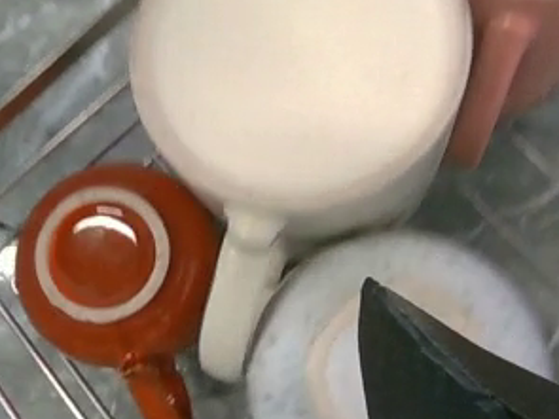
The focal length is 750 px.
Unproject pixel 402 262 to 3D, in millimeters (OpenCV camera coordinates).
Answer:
(37, 16, 235)

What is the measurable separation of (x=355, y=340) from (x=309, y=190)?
0.047 metres

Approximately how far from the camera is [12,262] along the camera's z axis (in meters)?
0.360

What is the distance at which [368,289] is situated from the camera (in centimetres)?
14.9

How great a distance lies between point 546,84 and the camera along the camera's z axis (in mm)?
293

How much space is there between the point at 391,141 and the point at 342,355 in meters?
0.065

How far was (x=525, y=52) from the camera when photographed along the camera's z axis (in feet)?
0.864

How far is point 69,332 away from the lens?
10.49 inches

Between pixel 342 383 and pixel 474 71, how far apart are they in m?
0.118

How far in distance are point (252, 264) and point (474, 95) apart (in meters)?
0.102

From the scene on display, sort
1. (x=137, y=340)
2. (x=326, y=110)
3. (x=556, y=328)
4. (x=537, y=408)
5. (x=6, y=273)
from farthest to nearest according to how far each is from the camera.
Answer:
(x=6, y=273), (x=556, y=328), (x=137, y=340), (x=326, y=110), (x=537, y=408)

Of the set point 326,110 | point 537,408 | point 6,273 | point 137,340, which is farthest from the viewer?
point 6,273

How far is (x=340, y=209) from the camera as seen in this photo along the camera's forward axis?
21.9 cm

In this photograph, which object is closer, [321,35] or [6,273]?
[321,35]

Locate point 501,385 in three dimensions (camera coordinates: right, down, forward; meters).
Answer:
(0.028, 0.022, 0.097)

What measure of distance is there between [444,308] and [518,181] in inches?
5.46

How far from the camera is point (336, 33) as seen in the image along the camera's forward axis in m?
0.221

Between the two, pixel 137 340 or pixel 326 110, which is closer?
pixel 326 110

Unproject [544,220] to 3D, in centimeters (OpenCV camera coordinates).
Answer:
(11.5, 0.5, 34.0)

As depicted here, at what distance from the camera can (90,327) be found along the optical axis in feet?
0.866

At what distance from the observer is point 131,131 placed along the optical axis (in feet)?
1.206

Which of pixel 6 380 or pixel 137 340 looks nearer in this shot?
pixel 137 340

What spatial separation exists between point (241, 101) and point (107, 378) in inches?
7.13
